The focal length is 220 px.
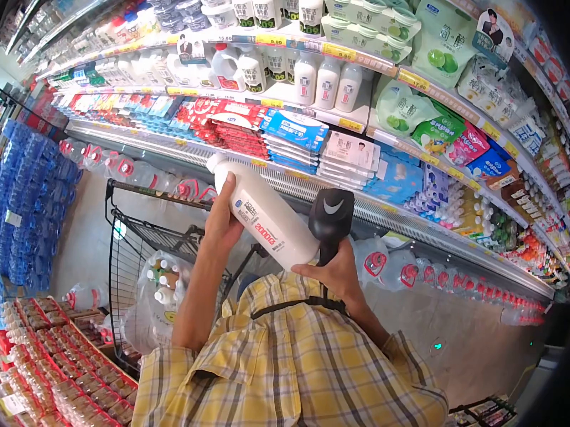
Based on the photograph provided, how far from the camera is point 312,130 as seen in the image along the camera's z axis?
787 mm

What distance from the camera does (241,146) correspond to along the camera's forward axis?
1.05 metres

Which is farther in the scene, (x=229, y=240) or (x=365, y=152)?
(x=365, y=152)

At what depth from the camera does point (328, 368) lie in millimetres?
231

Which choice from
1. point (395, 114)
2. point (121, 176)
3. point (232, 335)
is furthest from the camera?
point (121, 176)

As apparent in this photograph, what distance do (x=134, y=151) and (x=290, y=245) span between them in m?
1.52

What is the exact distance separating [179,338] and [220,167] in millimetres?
336

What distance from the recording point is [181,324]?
0.34 meters

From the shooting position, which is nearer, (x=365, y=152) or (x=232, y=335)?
(x=232, y=335)

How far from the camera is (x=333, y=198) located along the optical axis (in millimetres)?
356

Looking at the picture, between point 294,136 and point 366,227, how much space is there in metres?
0.63

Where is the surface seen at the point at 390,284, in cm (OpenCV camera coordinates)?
(61.2, 40.5, 110.5)

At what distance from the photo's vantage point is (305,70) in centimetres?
58.2

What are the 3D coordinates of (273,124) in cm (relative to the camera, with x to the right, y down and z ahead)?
(-3.8, -34.4, 80.1)

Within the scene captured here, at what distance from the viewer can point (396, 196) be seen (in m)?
0.98

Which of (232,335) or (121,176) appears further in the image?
(121,176)

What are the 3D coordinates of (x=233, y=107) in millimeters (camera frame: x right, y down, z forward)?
(-204, -440, 815)

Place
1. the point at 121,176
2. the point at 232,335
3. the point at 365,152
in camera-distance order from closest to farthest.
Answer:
the point at 232,335 → the point at 365,152 → the point at 121,176

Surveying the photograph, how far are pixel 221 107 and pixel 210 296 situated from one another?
2.486ft

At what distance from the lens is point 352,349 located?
268 millimetres

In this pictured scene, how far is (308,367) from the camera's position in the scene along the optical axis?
0.775 feet

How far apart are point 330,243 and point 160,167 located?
1.48m

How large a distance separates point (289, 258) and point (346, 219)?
11.5 centimetres
